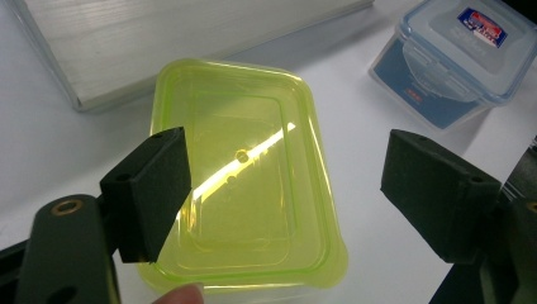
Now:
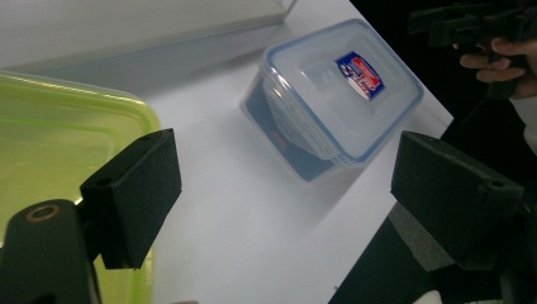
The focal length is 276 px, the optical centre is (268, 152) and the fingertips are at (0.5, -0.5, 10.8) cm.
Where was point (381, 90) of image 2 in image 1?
[505, 37]
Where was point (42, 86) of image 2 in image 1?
[225, 67]
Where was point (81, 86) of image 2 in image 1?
[250, 66]
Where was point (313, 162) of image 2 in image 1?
[448, 111]
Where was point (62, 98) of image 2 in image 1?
[238, 74]
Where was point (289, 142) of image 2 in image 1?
[424, 95]
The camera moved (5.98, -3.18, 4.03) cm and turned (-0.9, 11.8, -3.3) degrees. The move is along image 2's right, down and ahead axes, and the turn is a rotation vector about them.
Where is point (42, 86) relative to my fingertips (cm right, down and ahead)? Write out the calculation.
In image 1: (225, 67)
Lens distortion: small
With the camera's turn undone = (225, 67) rotated by (0.9, -11.8, 3.3) degrees = (169, 53)
Disparity in x = 169 - 42 = 127 px
Pixels from centre = 169 - 268 = -99 px
Depth = (focal length * move right - pixels from centre * move ahead) / disparity = (276 * 5.98 - (-99) * 4.03) / 127 = (1650.48 - (-398.97)) / 127 = 2049.45 / 127 = 16.1 cm
Right of the camera ≈ -13.4 cm
Down from the camera ≈ -3.9 cm
Offset = (right, down, depth) - fingertips = (-13.4, -3.9, 16.1) - (0.5, -0.5, 10.8) = (-13.9, -3.4, 5.3) cm
Between the fingers? no
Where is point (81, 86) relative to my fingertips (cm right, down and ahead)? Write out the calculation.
In image 1: (250, 66)
Lens distortion: small
With the camera's turn undone = (250, 66) rotated by (0.9, -11.8, 3.3) degrees = (196, 56)
Disparity in x = 196 - 81 = 115 px
Pixels from centre = 196 - 268 = -72 px
Depth = (focal length * move right - pixels from centre * move ahead) / disparity = (276 * 5.98 - (-72) * 4.03) / 115 = (1650.48 - (-290.16)) / 115 = 1940.64 / 115 = 16.9 cm
Right of the camera ≈ -11.6 cm
Down from the camera ≈ -4.1 cm
Offset = (right, down, depth) - fingertips = (-11.6, -4.1, 16.9) - (0.5, -0.5, 10.8) = (-12.1, -3.6, 6.1) cm
Between the fingers? no
